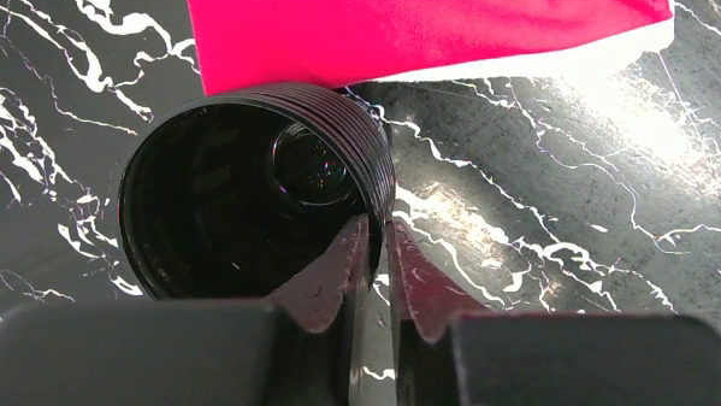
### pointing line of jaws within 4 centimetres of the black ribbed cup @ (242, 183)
no

